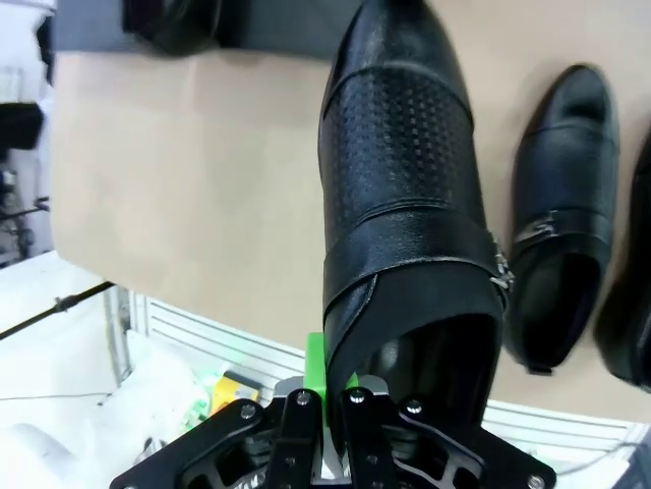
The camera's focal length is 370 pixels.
Q: Depth of the spot at pixel column 217, row 331 minus depth of the held shoe near column 403, row 203, in mm?
A: From the viewpoint, the spot at pixel column 217, row 331 is farther than the held shoe near column 403, row 203 by approximately 516 millimetres.
Q: quick check: the spot at pixel column 252, row 457 or the spot at pixel column 588, row 463 closer to cam?
A: In the depth comparison of the spot at pixel column 252, row 457 and the spot at pixel column 588, row 463, the closer one is the spot at pixel column 252, row 457.
Q: which is nearer, the spot at pixel column 577, row 376 or the spot at pixel column 66, row 388
A: From the camera's viewpoint, the closer of the spot at pixel column 577, row 376 and the spot at pixel column 66, row 388 is the spot at pixel column 577, row 376.
